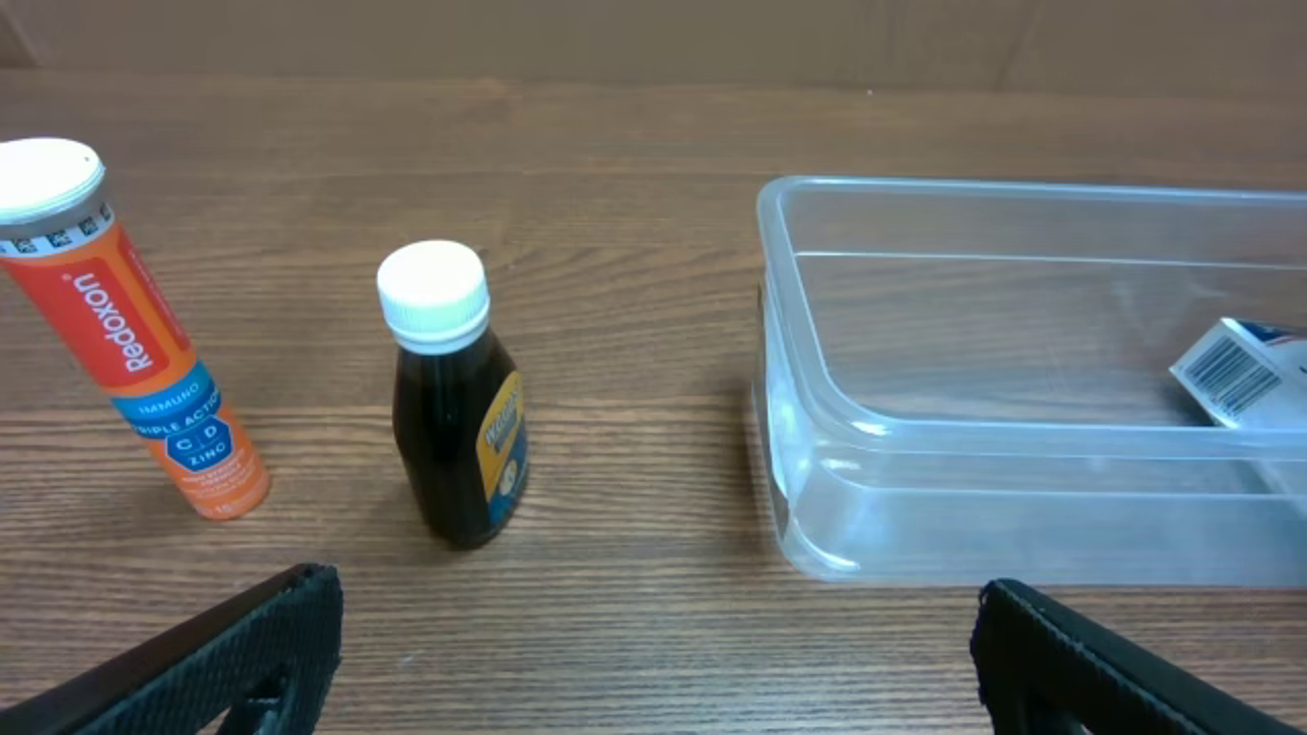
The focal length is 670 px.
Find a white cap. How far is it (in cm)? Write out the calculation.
Pixel: (429, 274)
Edge pixels: (382, 308), (484, 287)
Apparent size = √((484 − 382)² + (308 − 287)²) = 104 px
Real size ≈ 2.8 cm
Distance from the camera = focal length × real size ÷ apparent size = 670 × 2.8 ÷ 104 = 18.0 cm
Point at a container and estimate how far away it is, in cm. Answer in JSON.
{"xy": [991, 442], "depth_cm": 17.2}
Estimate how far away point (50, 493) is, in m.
0.256
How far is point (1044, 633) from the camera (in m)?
0.078
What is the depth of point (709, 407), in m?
0.306
